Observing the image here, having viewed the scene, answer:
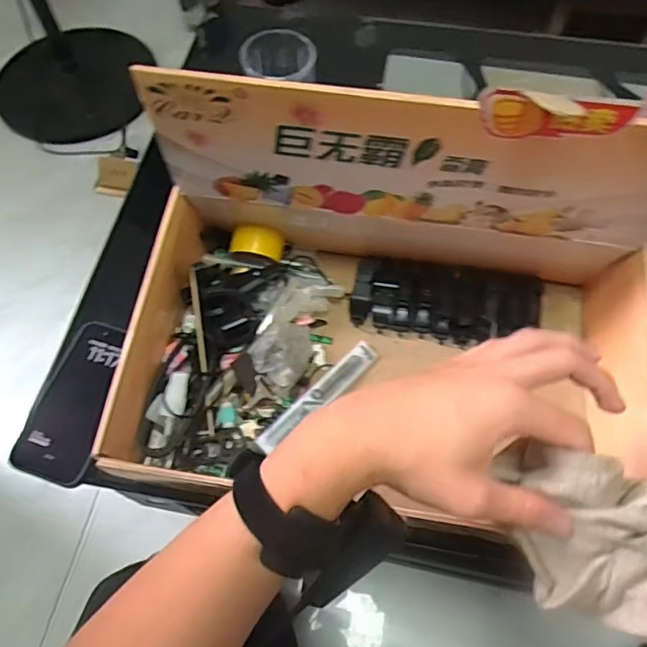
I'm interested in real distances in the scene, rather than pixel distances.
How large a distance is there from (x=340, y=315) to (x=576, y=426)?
0.32 m

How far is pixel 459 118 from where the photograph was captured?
378mm

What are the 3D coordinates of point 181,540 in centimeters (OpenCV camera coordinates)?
(-7.9, 12.2, 31.0)

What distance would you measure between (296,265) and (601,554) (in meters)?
0.40

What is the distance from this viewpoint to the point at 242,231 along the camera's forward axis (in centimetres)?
57.2

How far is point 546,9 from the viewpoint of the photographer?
1.35 m

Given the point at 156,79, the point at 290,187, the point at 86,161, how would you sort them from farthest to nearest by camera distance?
the point at 86,161
the point at 290,187
the point at 156,79

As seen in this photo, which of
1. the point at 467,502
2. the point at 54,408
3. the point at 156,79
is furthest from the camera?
the point at 54,408

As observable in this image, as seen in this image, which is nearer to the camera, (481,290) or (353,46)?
(481,290)

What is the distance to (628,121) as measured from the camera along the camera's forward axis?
356 millimetres

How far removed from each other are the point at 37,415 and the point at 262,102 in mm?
363

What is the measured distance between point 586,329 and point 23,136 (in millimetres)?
1394

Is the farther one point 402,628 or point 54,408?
point 402,628

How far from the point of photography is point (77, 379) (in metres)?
0.54

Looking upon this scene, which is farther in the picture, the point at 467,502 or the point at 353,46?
the point at 353,46

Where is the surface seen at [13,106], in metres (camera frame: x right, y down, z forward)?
(-0.783, -0.547, 1.395)

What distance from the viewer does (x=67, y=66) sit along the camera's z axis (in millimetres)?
1486

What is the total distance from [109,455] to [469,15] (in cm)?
144.5

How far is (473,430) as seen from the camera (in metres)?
0.28

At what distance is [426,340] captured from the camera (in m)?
0.56

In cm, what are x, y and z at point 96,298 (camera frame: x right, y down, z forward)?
(-25.3, -2.8, 61.5)

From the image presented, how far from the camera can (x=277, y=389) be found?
1.721 feet

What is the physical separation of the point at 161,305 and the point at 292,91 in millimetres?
227
